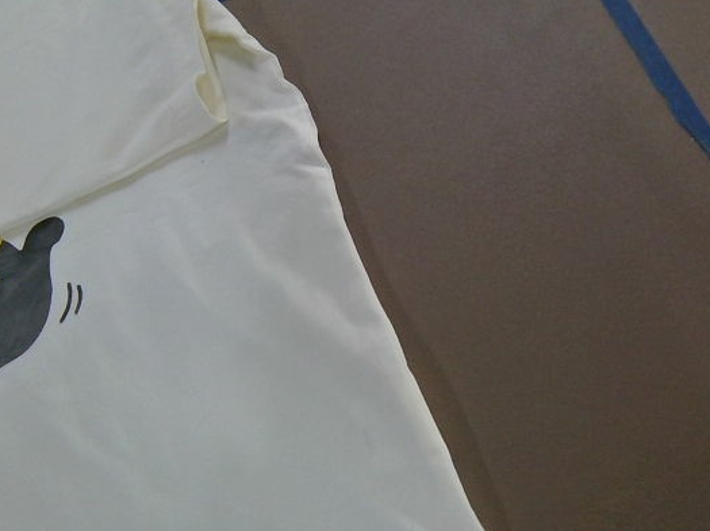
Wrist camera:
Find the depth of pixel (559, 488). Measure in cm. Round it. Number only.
24
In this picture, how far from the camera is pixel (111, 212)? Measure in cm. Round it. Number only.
35
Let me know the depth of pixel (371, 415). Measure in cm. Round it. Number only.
27
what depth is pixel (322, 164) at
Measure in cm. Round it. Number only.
31
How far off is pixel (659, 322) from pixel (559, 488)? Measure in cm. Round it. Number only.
8
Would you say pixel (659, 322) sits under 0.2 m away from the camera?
No.
